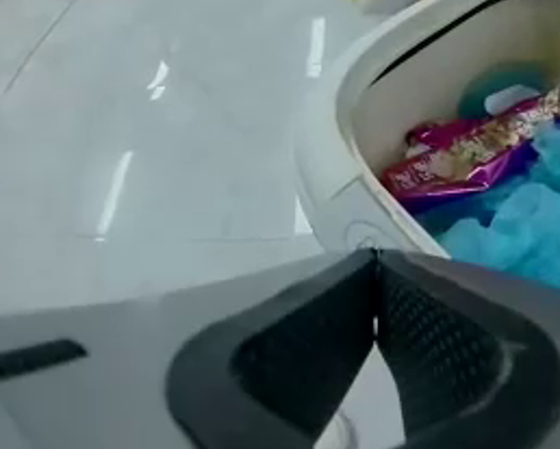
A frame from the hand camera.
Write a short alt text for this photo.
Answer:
A dark gripper above a shiny pale floor, beside a whitish bin containing a shiny purple wrapper and crumpled blue material.
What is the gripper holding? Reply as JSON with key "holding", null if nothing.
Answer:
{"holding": null}
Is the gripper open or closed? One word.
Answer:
Closed
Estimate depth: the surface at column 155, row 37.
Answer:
0.981 metres
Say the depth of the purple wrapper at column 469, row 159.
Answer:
0.206 metres
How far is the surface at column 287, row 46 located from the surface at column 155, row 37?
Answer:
0.508 metres
